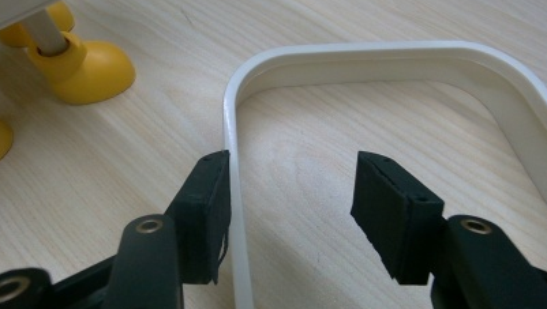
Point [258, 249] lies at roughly 13.9 cm from the camera.
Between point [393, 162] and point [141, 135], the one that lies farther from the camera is point [141, 135].
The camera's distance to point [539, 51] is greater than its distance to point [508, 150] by 4.7 cm.
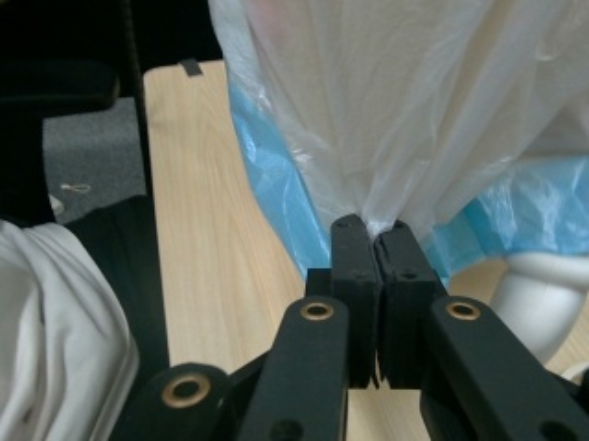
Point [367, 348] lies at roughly 8.1 cm from the camera.
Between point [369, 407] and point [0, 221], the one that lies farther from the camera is point [0, 221].
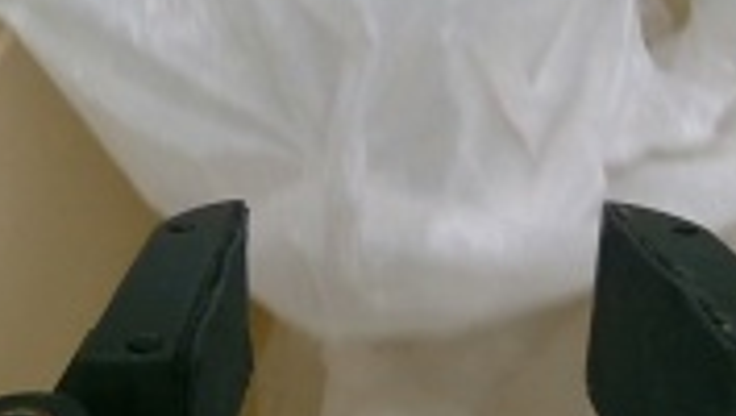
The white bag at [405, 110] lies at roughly 16.8 cm from the camera.
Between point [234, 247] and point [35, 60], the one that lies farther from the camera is point [35, 60].
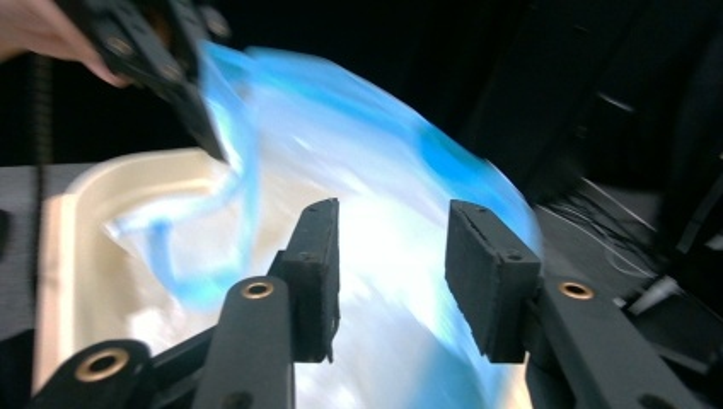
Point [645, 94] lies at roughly 152.9 cm from the camera.
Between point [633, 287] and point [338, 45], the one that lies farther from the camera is point [633, 287].
